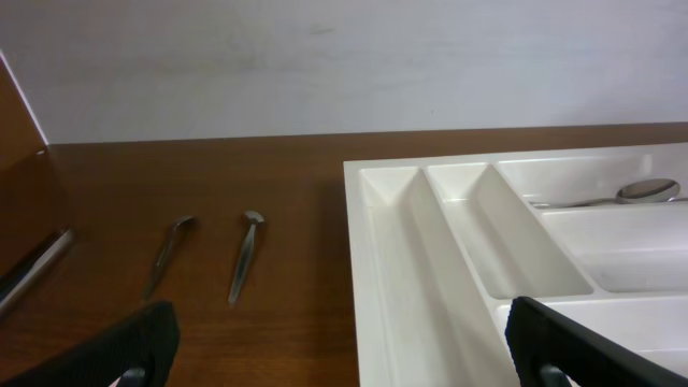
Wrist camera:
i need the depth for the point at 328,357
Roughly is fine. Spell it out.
Twenty-six centimetres.
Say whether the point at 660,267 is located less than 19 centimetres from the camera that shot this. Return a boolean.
False
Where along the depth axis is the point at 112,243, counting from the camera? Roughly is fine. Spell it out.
Thirty-nine centimetres.
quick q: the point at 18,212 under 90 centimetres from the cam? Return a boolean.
True
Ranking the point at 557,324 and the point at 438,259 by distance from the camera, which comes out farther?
The point at 438,259.
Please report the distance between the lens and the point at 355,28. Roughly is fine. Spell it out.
Fifty-four centimetres.
